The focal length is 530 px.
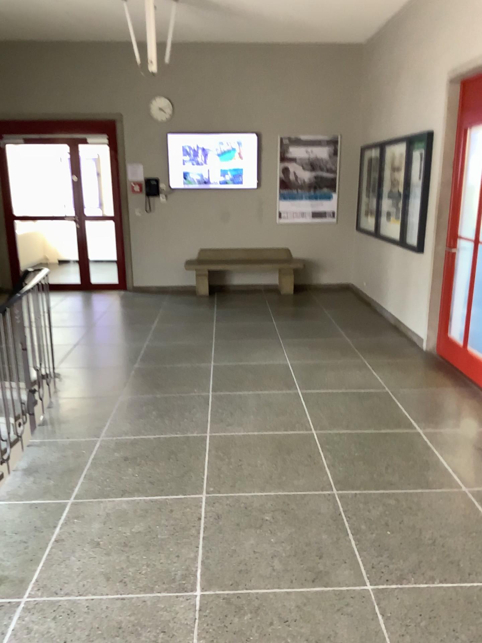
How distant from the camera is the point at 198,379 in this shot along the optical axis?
4340mm

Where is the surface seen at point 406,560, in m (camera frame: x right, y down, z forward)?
(0.72, 1.05, 2.28)

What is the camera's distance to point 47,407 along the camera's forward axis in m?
3.85

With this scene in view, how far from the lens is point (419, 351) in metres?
4.98

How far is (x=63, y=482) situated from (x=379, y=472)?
1.74m

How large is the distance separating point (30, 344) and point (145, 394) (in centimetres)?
100

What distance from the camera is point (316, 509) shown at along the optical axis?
263cm

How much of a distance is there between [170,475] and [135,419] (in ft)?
2.53

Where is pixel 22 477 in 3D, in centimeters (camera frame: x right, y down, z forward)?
(-120, 90, 293)

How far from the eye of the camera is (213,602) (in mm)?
2068

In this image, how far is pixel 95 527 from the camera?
252cm

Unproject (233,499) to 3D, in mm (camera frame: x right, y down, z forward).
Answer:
(-33, 952, 2730)

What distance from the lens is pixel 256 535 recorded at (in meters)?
2.45

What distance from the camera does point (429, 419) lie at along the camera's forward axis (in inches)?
142

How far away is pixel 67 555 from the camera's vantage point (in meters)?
2.34

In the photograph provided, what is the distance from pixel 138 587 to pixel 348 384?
98.6 inches

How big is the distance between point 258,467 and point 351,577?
95 centimetres

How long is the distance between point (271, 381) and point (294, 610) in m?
2.32
